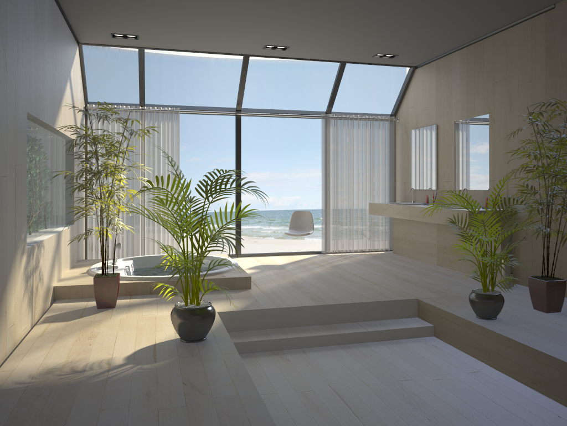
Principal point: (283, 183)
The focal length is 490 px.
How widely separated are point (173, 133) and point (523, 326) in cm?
485

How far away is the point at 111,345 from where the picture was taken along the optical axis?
10.4 feet

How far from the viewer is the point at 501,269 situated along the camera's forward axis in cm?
495

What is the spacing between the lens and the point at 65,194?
5332 mm

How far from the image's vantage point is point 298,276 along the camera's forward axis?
559 cm

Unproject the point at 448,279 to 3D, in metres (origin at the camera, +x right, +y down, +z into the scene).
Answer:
(1.82, 1.06, 5.42)

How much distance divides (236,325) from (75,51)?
12.4 ft

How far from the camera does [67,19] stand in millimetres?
5054

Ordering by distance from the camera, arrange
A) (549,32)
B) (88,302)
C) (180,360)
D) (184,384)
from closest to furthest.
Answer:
1. (184,384)
2. (180,360)
3. (88,302)
4. (549,32)

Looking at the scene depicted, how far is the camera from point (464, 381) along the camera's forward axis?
10.7 ft

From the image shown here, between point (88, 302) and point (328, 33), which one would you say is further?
point (328, 33)

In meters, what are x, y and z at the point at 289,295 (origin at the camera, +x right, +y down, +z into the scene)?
(0.06, 1.05, 4.63)

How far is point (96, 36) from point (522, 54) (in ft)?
15.4

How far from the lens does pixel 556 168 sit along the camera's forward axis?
381 centimetres

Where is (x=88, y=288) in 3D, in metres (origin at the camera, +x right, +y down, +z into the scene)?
(-1.80, 0.97, 4.51)

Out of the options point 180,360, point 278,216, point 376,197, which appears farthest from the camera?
point 278,216

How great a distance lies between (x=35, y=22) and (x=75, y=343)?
2.38m

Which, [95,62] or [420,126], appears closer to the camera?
[420,126]

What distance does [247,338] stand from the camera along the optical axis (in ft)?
12.7

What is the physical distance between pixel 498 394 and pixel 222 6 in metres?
3.95

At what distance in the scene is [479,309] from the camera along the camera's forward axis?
12.3ft

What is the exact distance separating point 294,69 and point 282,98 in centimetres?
114
